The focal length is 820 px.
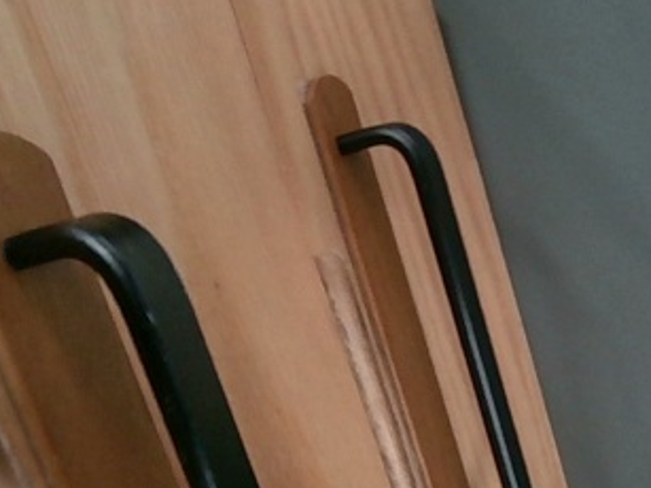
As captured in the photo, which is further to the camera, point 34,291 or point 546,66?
point 546,66

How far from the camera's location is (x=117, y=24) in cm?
21.2

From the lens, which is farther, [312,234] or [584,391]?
[584,391]

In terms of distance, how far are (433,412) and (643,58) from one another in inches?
7.24

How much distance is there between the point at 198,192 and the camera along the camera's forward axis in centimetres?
22.2

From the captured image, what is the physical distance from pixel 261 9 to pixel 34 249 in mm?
138

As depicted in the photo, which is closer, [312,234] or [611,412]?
[312,234]

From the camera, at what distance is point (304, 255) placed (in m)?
0.259

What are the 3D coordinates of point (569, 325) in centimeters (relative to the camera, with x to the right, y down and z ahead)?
(12.4, 4.1, 40.2)

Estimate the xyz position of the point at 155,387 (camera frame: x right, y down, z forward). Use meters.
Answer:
(-0.031, 0.027, 0.154)

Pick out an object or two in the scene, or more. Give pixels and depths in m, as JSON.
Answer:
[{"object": "bottom drawer", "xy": [391, 247], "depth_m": 0.303}]

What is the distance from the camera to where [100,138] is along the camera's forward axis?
0.198 metres

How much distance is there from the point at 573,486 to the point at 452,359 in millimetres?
153

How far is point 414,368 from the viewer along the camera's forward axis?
0.300 metres

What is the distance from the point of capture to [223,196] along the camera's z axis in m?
0.232

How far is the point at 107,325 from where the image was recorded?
0.590 ft

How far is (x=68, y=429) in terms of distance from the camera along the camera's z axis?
0.547 feet

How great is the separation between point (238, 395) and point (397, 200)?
4.87 inches
